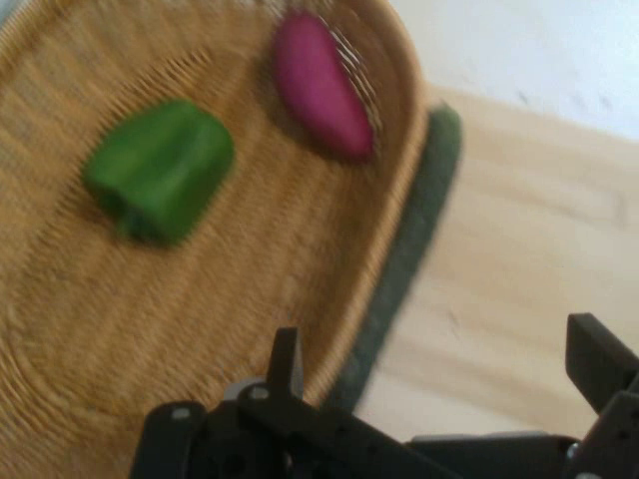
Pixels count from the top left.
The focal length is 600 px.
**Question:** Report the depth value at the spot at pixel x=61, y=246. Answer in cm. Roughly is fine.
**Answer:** The spot at pixel x=61, y=246 has a depth from the camera of 38 centimeters.

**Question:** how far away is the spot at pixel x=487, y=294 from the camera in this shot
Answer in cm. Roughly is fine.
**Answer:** In camera coordinates, the spot at pixel x=487, y=294 has a depth of 38 centimeters.

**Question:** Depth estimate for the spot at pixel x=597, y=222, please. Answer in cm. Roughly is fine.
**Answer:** The spot at pixel x=597, y=222 has a depth from the camera of 40 centimeters.

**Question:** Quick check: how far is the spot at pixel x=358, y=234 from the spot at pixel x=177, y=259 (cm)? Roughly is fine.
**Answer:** The spot at pixel x=358, y=234 and the spot at pixel x=177, y=259 are 12 centimeters apart.

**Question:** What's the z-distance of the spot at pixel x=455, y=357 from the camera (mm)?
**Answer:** From the lens, the spot at pixel x=455, y=357 is about 367 millimeters away.

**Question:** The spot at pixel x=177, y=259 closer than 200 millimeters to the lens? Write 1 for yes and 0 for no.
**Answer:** 0

